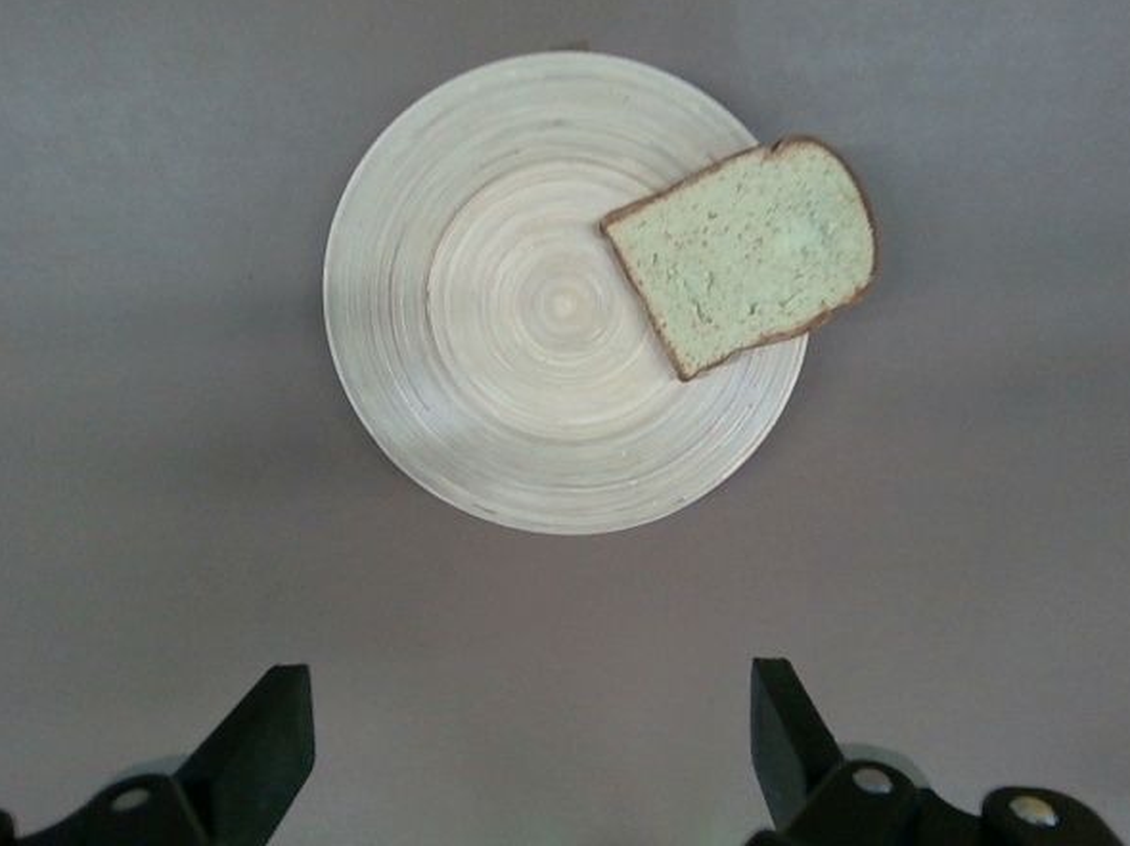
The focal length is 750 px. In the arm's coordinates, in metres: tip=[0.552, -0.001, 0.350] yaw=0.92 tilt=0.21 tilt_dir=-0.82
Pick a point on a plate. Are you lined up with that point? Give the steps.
Plate: at (502, 362)
Where the gripper would land: (584, 338)
Error right in the image: about -0.055 m
Error up in the image: about -0.015 m
Image right, in the arm's axes = (cos(yaw), sin(yaw)) = (cos(0.92), sin(0.92)) = (0.606, 0.796)
Image up, in the arm's axes = (-sin(yaw), cos(yaw)) = (-0.796, 0.606)
Move = error right * image right + error up * image up = -0.055 * (0.606, 0.796) + (-0.015) * (-0.796, 0.606) = (-0.021, -0.053) m
Goal = tip + move = (0.552, -0.001) + (-0.021, -0.053) = (0.531, -0.054) m
Length of the move = sqrt((-0.021)^2 + (-0.053)^2) = 0.057 m
Lined up (within 0.02 m)? 0.057 >= 0.02, so no
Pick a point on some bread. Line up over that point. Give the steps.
Bread: at (744, 253)
Where the gripper would land: (584, 338)
Error right in the image: about 0.095 m
Error up in the image: about 0.058 m
Image right, in the arm's axes = (cos(yaw), sin(yaw)) = (cos(0.92), sin(0.92)) = (0.606, 0.796)
Image up, in the arm's axes = (-sin(yaw), cos(yaw)) = (-0.796, 0.606)
Move = error right * image right + error up * image up = 0.095 * (0.606, 0.796) + 0.058 * (-0.796, 0.606) = (0.011, 0.111) m
Goal = tip + move = (0.552, -0.001) + (0.011, 0.111) = (0.563, 0.110) m
Length of the move = sqrt(0.011^2 + 0.111^2) = 0.112 m
Lined up already (within 0.02 m)? 0.112 >= 0.02, so no
